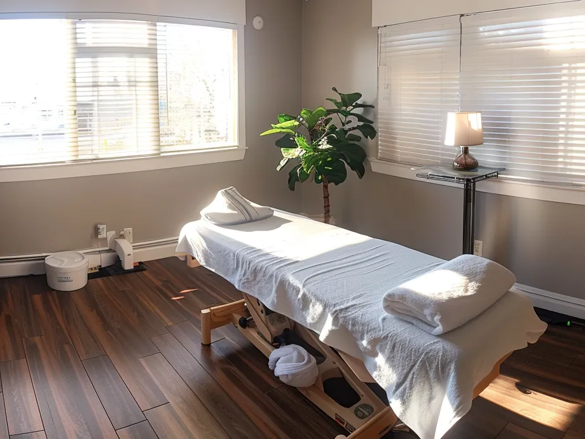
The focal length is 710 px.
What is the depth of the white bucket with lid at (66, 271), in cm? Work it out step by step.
Endpoints: (45, 269), (88, 269)
True size ≈ 26.8 cm
Size in the image = 88 - 45 = 43 px
Distance from the camera = focal length * true size / size in the image = 710 * 26.8 / 43 = 442.5 cm
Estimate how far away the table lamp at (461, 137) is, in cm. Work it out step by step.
Endpoints: (464, 111), (464, 171)
True size ≈ 32.4 cm
Size in the image = 171 - 111 = 60 px
Distance from the camera = focal length * true size / size in the image = 710 * 32.4 / 60 = 383.4 cm
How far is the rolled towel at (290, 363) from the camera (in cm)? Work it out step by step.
Endpoints: (268, 365), (317, 365)
True size ≈ 21.0 cm
Size in the image = 317 - 268 = 49 px
Distance from the camera = focal length * true size / size in the image = 710 * 21.0 / 49 = 304.3 cm
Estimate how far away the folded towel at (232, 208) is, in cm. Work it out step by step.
Endpoints: (200, 213), (273, 211)
True size ≈ 38.7 cm
Size in the image = sqrt((273 - 200)^2 + (213 - 211)^2) = 73 px
Distance from the camera = focal length * true size / size in the image = 710 * 38.7 / 73 = 376.4 cm
